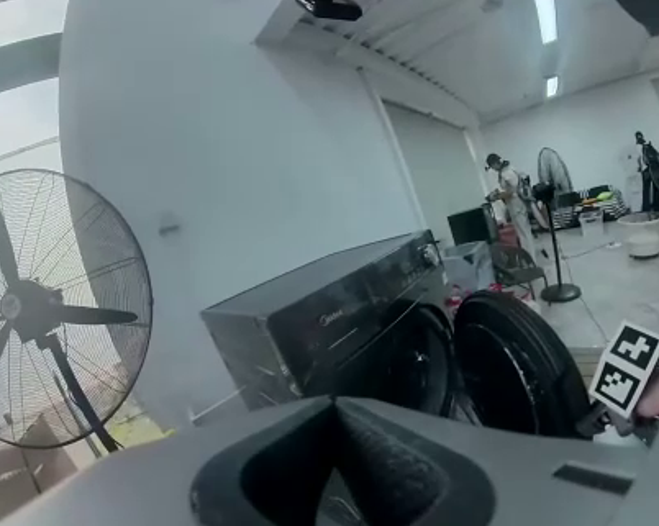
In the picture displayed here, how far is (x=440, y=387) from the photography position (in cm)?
70.5

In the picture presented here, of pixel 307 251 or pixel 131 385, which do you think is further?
pixel 307 251

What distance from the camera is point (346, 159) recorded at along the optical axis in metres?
1.74

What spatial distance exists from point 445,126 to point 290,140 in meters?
3.28

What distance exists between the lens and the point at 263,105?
135.0cm

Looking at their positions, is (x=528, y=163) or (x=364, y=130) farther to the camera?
(x=528, y=163)

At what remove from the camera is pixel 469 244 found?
6.626 feet

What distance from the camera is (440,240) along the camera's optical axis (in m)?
2.74

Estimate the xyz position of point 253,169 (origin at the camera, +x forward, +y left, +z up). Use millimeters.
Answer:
(1280, 417, 516)

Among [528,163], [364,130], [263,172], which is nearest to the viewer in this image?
[263,172]

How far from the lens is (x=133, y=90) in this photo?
34.79 inches

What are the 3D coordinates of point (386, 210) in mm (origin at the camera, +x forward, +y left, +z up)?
(1950, -458, 428)

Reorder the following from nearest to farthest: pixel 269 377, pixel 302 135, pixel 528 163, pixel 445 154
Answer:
1. pixel 269 377
2. pixel 302 135
3. pixel 445 154
4. pixel 528 163

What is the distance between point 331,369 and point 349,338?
69 mm

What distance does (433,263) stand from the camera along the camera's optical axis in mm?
707

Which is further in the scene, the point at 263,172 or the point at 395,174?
the point at 395,174

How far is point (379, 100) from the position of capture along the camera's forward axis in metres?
2.14

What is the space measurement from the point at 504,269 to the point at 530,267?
0.39 meters

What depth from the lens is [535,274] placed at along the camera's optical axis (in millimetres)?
1858

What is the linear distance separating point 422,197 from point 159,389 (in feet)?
9.02

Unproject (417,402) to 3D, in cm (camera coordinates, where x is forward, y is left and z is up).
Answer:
(65.9, -26.6, -42.1)

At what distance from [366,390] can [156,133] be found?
53.91 inches

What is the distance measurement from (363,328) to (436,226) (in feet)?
8.51
